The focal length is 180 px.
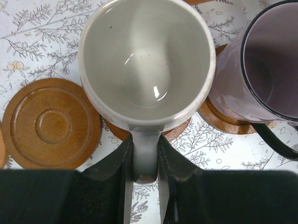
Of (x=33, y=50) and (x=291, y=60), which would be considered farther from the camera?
(x=33, y=50)

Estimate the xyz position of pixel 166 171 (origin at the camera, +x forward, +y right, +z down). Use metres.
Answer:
(0.082, 0.007, 0.026)

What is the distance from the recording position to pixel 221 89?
16.8 centimetres

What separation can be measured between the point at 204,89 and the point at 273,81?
150 mm

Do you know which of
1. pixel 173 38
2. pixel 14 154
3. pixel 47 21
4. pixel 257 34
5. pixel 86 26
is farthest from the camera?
pixel 47 21

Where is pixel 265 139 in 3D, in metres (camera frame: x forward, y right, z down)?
(0.181, 0.117, 0.025)

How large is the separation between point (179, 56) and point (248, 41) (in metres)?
0.098

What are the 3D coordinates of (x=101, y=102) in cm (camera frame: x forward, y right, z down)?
(10.2, -2.7, -0.7)

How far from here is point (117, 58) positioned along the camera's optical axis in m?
0.136

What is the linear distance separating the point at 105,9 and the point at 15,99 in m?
0.163

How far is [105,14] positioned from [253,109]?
0.403 ft

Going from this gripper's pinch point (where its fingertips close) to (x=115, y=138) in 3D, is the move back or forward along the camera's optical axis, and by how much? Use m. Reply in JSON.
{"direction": "forward", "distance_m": 0.064}

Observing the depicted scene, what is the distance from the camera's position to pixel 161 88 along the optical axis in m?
0.146

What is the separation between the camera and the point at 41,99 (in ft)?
0.668

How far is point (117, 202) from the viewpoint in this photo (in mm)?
74

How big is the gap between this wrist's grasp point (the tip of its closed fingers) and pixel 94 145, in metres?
0.080

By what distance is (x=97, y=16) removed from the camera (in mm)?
103

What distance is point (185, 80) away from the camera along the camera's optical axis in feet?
0.422

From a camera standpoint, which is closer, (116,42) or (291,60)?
(116,42)

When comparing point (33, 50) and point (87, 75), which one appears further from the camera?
point (33, 50)

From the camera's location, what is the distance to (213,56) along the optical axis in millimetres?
103

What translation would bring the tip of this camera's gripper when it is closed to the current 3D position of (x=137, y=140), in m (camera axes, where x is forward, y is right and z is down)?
(-0.029, -0.005, -0.001)

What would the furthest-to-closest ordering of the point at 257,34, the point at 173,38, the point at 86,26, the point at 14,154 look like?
the point at 14,154, the point at 257,34, the point at 173,38, the point at 86,26

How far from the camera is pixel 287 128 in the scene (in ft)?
0.731

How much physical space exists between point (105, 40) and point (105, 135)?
0.123m

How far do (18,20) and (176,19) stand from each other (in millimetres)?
211

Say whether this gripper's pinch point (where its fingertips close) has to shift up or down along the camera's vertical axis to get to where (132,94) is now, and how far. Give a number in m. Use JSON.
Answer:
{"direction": "up", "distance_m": 0.034}
